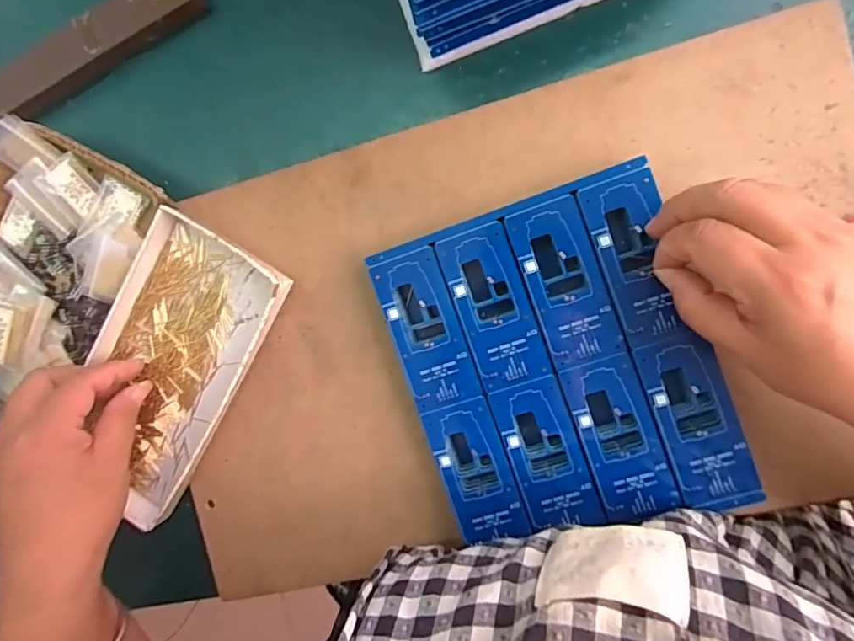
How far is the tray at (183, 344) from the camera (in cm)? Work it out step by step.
Endpoints: (256, 258), (125, 520)
True span ≈ 18.6 cm
Span in pixels = sqrt((256 - 125)^2 + (520 - 258)^2) = 293 px
Focal length ≈ 500 px
Depth = focal length * true span / span in pixels = 500 * 18.6 / 293 = 31.7 cm
